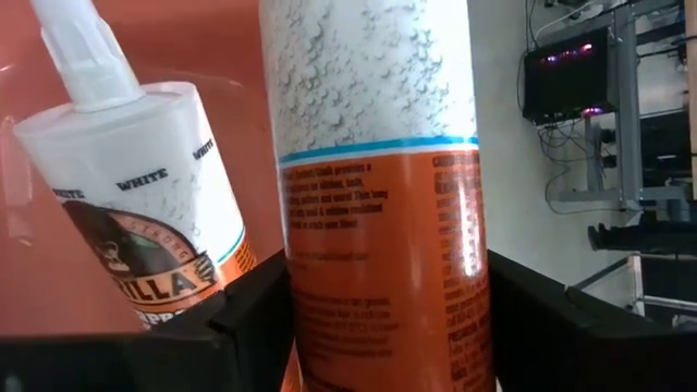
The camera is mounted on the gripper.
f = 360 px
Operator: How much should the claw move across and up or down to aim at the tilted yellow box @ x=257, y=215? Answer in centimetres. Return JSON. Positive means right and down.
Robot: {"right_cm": null, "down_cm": null}
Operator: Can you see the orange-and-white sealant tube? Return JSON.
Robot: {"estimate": true}
